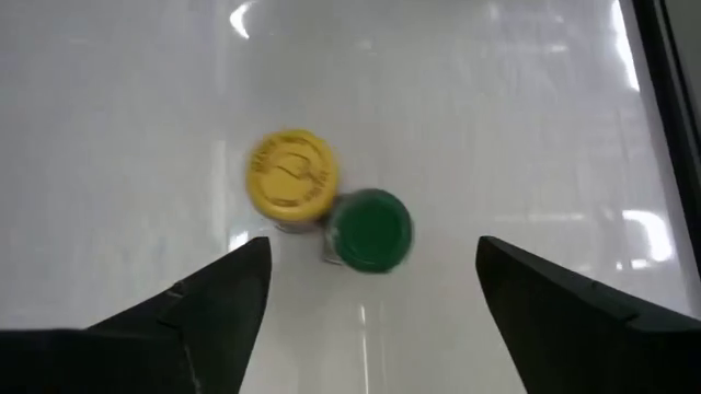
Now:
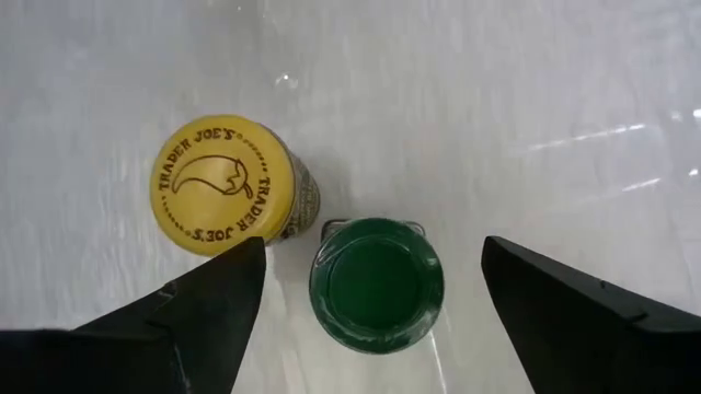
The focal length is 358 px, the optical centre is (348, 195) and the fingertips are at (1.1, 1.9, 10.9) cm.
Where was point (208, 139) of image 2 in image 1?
[291, 143]
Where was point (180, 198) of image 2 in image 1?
[267, 178]
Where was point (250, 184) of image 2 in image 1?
[313, 174]
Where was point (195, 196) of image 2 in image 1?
[277, 178]
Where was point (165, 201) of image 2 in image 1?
[257, 180]
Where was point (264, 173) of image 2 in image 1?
[323, 168]
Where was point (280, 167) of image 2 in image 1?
[333, 167]
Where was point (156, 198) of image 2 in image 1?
[251, 178]
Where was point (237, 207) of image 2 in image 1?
[303, 187]
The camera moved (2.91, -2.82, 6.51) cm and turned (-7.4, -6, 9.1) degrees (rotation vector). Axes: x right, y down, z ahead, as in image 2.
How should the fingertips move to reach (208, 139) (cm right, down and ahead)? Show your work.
In image 1: (291, 143)
Lens distortion: small
With the camera's turn undone = (291, 143) rotated by (7.4, 6, -9.1) degrees = (317, 103)
Shift in x = 317 - 208 = 109 px
Pixels from centre = 317 - 348 = -31 px
Depth = (focal length · move right - pixels from centre · move ahead) / shift = (358 · 2.91 - (-31) · 6.51) / 109 = (1041.78 - (-201.81)) / 109 = 1243.59 / 109 = 11.4 cm
Right of the camera = (x - centre x) · depth / focal length = (208 - 348) · 11.4 / 358 = -4.5 cm
Down from the camera = (y - centre y) · depth / focal length = (139 - 195) · 11.4 / 358 = -1.8 cm
From the fingertips = (right, down, depth) - fingertips = (-4.5, -1.8, 11.4) - (1.1, 1.9, 10.9) = (-5.6, -3.7, 0.5) cm
Between the fingers? no
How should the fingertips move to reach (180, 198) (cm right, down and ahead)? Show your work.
In image 1: (267, 178)
Lens distortion: small
With the camera's turn undone = (267, 178) rotated by (7.4, 6, -9.1) degrees = (299, 142)
Shift in x = 299 - 180 = 119 px
Pixels from centre = 299 - 348 = -49 px
Depth = (focal length · move right - pixels from centre · move ahead) / shift = (358 · 2.91 - (-49) · 6.51) / 119 = (1041.78 - (-318.99)) / 119 = 1360.77 / 119 = 11.4 cm
Right of the camera = (x - centre x) · depth / focal length = (180 - 348) · 11.4 / 358 = -5.3 cm
Down from the camera = (y - centre y) · depth / focal length = (198 - 195) · 11.4 / 358 = 0.1 cm
From the fingertips = (right, down, depth) - fingertips = (-5.3, 0.1, 11.4) - (1.1, 1.9, 10.9) = (-6.4, -1.8, 0.5) cm
Between the fingers? no
